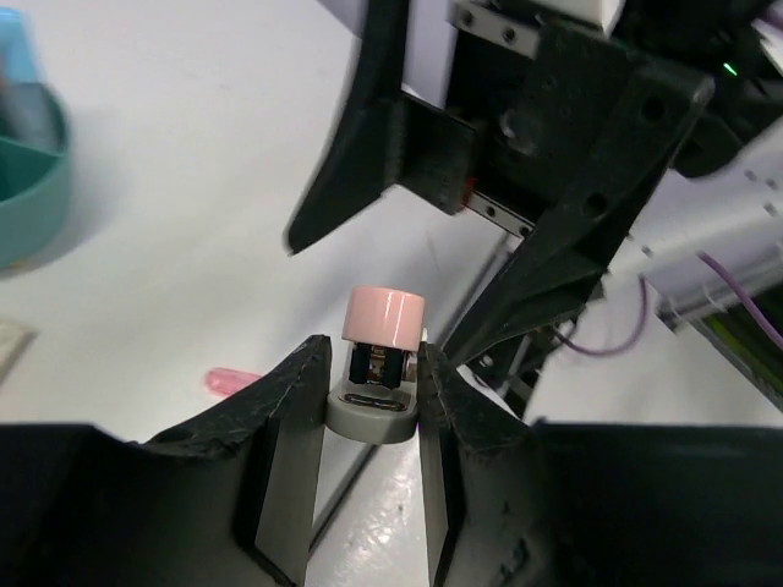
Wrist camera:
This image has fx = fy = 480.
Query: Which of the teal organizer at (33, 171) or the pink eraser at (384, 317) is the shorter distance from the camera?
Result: pink eraser
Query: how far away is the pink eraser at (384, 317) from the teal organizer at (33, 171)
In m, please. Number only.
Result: 0.336
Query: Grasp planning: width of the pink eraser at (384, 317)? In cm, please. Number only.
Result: 2.2
